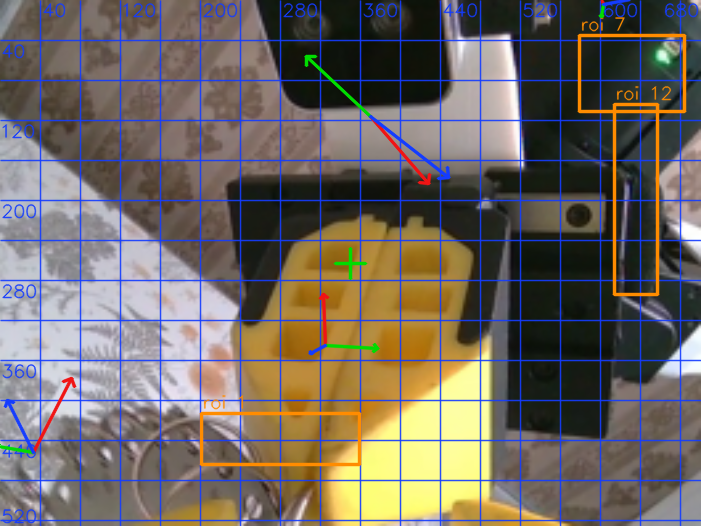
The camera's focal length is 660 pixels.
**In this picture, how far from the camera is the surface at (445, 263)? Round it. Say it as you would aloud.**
Thirteen centimetres

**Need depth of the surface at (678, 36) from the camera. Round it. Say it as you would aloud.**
Twenty centimetres

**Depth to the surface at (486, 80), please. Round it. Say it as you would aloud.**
Sixteen centimetres

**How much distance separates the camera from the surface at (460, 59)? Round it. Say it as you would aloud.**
Fifteen centimetres

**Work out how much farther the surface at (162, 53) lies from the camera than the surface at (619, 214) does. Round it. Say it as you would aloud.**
Fifty-four centimetres

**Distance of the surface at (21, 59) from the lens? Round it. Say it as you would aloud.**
Seventy-two centimetres

